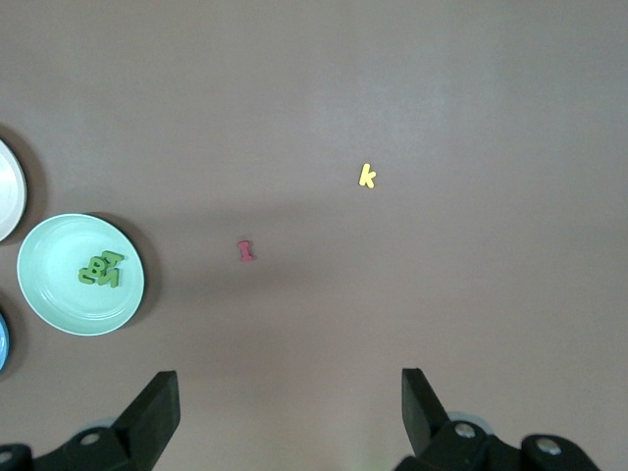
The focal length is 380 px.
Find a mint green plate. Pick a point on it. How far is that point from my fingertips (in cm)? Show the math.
Where the fingertips would meet: pixel (290, 375), depth ≈ 16.4 cm
Mint green plate: pixel (60, 247), depth ≈ 59.7 cm
Forward = object depth - fingertip depth = 59.7 - 16.4 = 43.3 cm
Right of the fingertips ≈ -39.5 cm
Down from the fingertips ≈ -4.3 cm
Straight-line distance = √(forward² + right² + down²) = √(43.3² + (-39.5)² + (-4.3)²) = 58.8 cm
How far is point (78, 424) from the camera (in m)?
0.669
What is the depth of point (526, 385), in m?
0.640
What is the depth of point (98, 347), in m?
0.638
